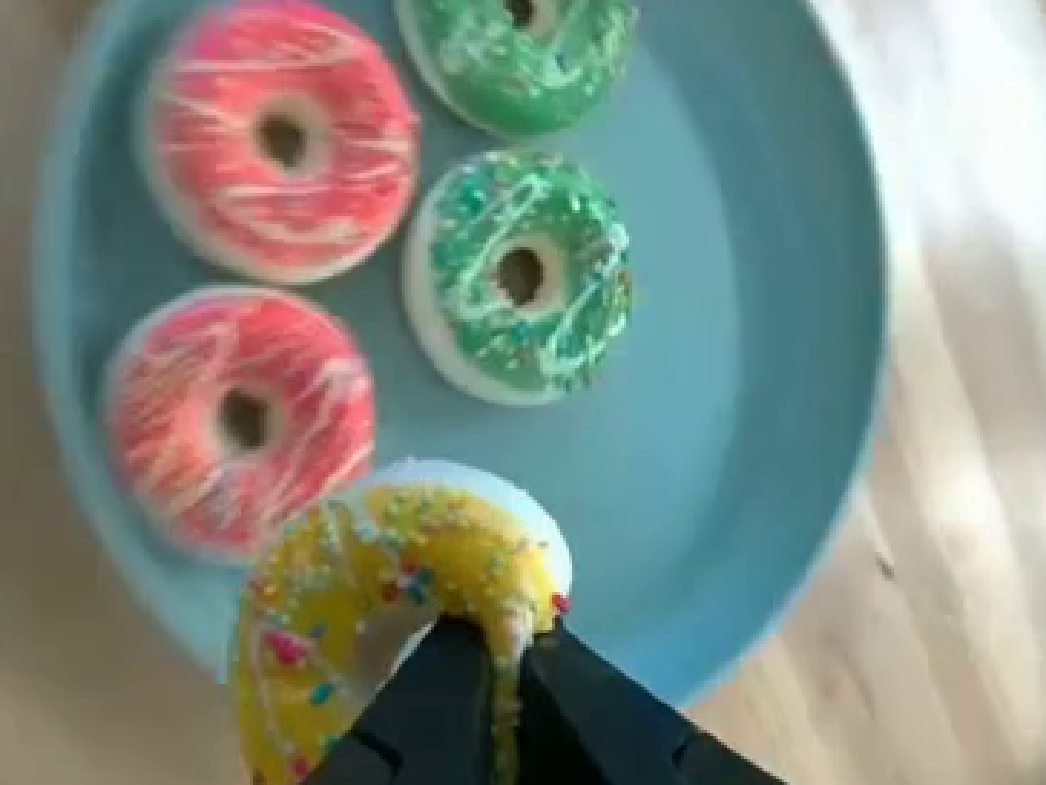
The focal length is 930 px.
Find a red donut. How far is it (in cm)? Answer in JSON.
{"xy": [280, 119], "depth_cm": 16.5}
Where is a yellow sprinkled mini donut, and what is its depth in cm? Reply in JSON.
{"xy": [429, 544], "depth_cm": 10.4}
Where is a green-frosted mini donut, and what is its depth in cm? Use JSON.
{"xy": [518, 33], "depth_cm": 18.1}
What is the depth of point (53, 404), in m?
0.167
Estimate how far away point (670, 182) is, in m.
0.208
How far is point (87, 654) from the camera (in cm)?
17.8
